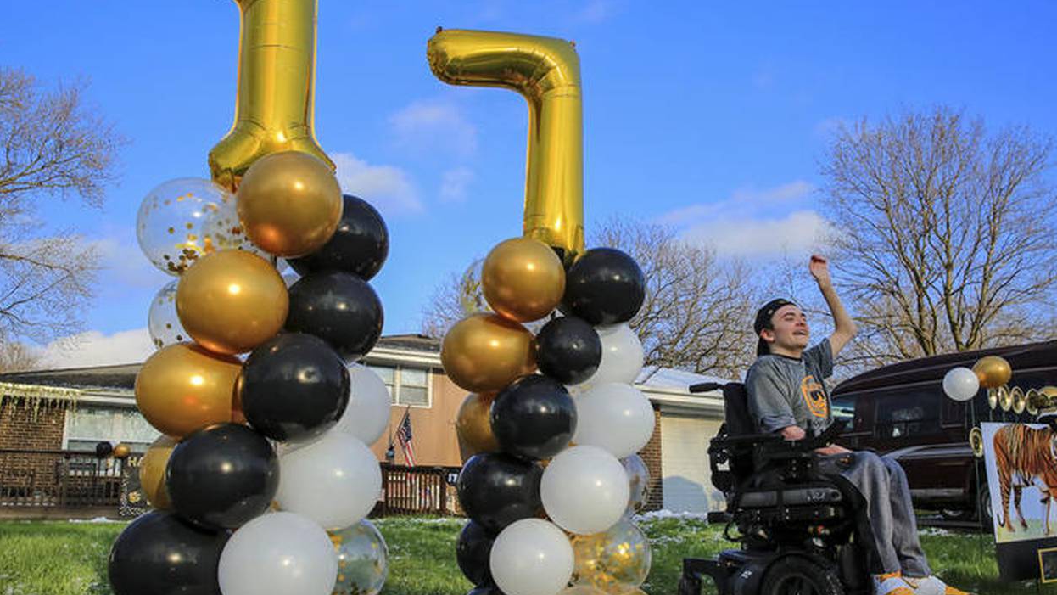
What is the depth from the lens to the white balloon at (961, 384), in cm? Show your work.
Edge pixels: (941, 384), (980, 384)
Actual size across the line of sight ≈ 33.2 cm
Apparent size = 980 − 941 = 39 px
Focal length ≈ 860 px
Depth = focal length × actual size / apparent size = 860 × 33.2 / 39 = 732.1 cm
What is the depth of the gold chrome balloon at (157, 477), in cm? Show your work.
Edge pixels: (163, 435), (154, 509)
Actual size across the line of sight ≈ 28.0 cm
Apparent size = √((163 − 154)² + (509 − 435)²) = 75 px
Depth = focal length × actual size / apparent size = 860 × 28.0 / 75 = 321.1 cm
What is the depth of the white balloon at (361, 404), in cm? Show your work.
Edge pixels: (373, 369), (359, 440)
Actual size across the line of sight ≈ 30.1 cm
Apparent size = √((373 − 359)² + (440 − 369)²) = 72 px
Depth = focal length × actual size / apparent size = 860 × 30.1 / 72 = 359.5 cm
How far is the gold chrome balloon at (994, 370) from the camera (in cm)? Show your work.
Edge pixels: (972, 370), (1011, 370)
Actual size across the line of sight ≈ 34.3 cm
Apparent size = 1011 − 972 = 39 px
Depth = focal length × actual size / apparent size = 860 × 34.3 / 39 = 756.4 cm
